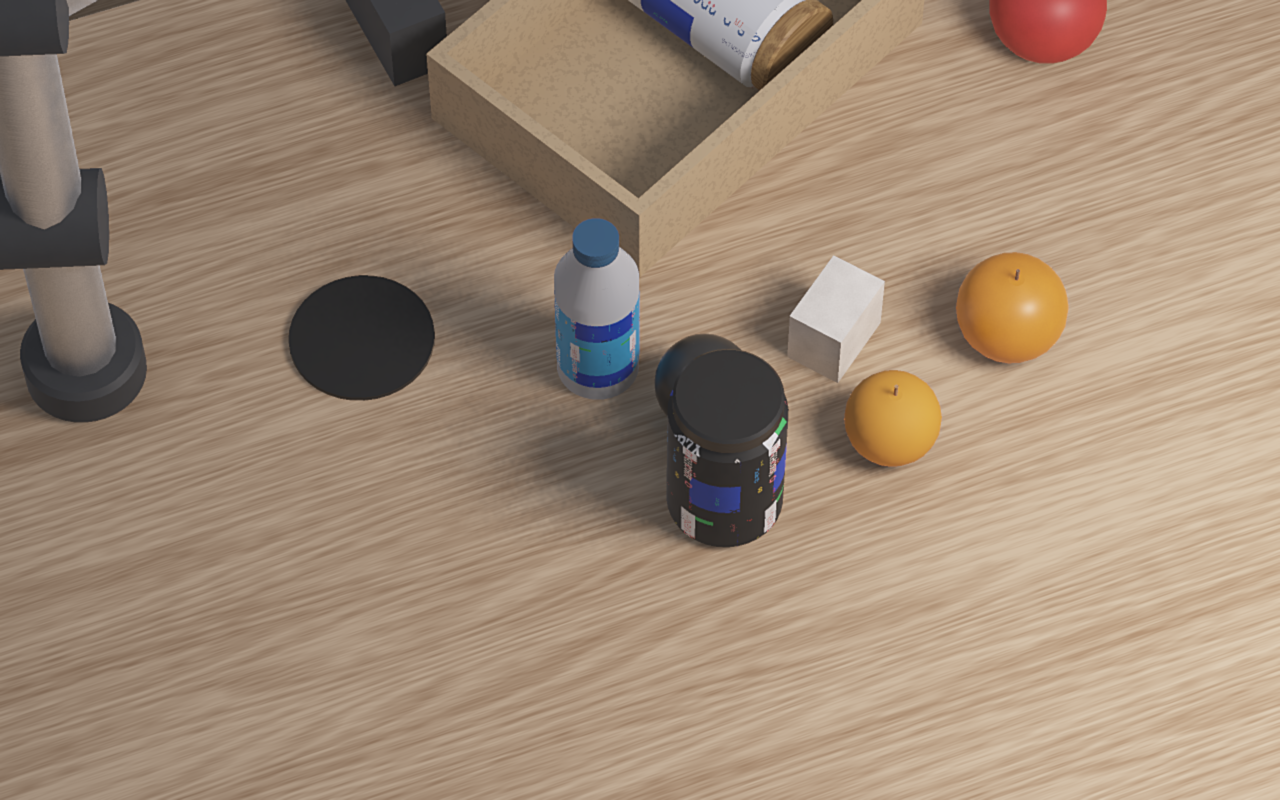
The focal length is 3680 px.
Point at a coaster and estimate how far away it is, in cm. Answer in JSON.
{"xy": [361, 337], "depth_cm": 250.1}
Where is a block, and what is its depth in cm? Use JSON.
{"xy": [835, 319], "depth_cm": 245.3}
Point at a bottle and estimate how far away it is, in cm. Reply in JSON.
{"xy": [597, 313], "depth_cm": 238.9}
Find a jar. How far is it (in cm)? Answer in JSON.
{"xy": [744, 32], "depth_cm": 255.3}
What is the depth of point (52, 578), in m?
2.406
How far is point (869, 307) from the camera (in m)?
2.466
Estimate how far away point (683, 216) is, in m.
2.527
